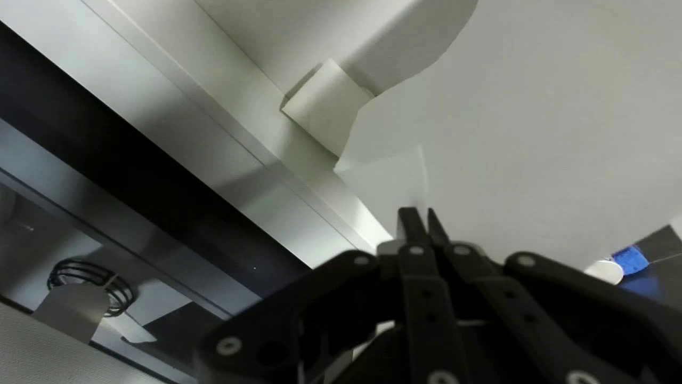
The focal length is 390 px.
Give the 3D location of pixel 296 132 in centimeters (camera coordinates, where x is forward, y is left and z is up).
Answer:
(46.6, 5.6, 7.3)

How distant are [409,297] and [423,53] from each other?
1.268 ft

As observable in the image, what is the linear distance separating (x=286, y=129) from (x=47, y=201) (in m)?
0.357

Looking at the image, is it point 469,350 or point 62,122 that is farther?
point 62,122

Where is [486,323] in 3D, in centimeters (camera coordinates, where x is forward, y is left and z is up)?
(9.6, -3.5, -3.2)

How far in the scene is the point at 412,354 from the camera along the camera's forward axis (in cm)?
7.5

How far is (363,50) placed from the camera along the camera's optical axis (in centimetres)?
43.6

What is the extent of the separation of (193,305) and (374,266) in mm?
753

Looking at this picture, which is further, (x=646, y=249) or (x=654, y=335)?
(x=646, y=249)

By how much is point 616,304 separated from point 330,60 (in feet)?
1.311

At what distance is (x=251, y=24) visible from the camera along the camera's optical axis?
16.99 inches

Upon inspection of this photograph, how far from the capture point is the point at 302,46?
17.34 inches

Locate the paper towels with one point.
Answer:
(495,138)

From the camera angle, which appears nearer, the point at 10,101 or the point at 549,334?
the point at 549,334

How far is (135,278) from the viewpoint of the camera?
767 millimetres

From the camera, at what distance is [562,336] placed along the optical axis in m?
0.081

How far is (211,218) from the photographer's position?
1.759 ft

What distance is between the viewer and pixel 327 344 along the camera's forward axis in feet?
0.376
